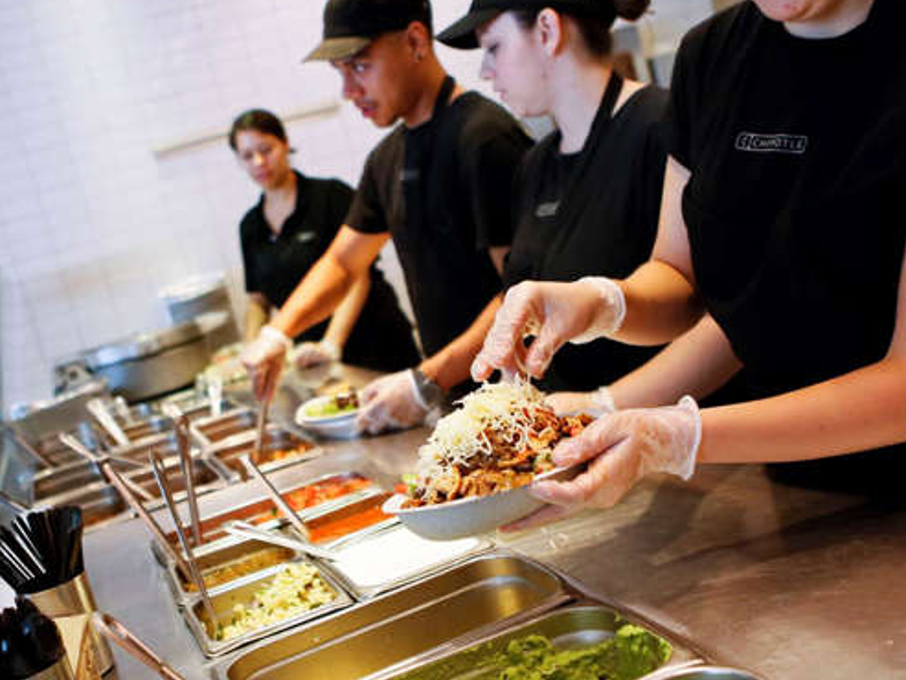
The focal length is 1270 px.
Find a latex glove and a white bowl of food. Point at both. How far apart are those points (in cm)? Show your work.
Latex glove: at (620, 458), depth ≈ 121.9 cm
White bowl of food: at (486, 464), depth ≈ 130.5 cm
Gap across the image ≈ 12.1 cm
Depth gap = 130.5 - 121.9 = 8.6 cm
Distance = √(gap across the image² + depth gap²) = √(12.1² + 8.6²) = 14.8 cm
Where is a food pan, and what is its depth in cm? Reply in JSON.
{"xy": [385, 631], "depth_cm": 137.2}
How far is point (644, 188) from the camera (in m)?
1.771
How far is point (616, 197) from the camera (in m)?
1.796
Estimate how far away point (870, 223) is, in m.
1.235
